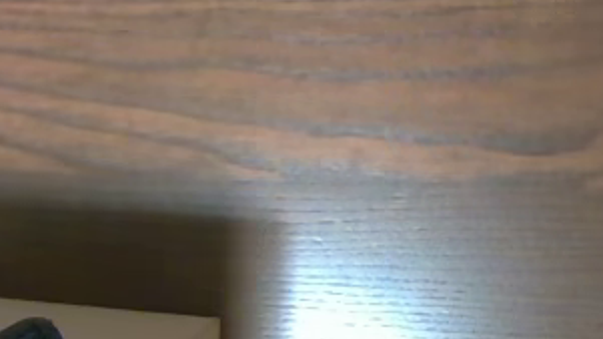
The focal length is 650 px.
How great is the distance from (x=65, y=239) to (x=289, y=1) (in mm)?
166

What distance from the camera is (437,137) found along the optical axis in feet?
0.94

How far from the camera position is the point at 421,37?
0.931ft

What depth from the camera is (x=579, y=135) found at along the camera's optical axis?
0.886 feet

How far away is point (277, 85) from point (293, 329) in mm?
116

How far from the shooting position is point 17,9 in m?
0.34

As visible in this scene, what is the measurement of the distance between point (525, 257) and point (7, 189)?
0.26 meters

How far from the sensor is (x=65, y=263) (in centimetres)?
34.7

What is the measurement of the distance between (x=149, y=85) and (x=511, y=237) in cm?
18.5

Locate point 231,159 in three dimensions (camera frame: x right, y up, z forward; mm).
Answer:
(-32, 5, 316)

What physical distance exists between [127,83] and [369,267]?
0.15 metres

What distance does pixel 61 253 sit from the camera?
0.35 m

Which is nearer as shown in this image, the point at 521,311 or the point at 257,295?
the point at 521,311

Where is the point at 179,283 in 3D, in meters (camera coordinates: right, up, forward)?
(-0.058, -0.055, 0.331)

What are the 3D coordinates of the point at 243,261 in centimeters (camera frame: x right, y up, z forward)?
(-2.7, -4.4, 32.1)

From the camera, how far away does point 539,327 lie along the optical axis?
285 mm

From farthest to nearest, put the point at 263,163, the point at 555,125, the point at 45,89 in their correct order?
the point at 45,89
the point at 263,163
the point at 555,125

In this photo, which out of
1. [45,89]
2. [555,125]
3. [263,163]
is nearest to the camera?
[555,125]

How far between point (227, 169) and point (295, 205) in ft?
0.12

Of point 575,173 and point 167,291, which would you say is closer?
point 575,173

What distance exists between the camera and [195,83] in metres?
0.32

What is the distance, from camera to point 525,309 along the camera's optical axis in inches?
11.26
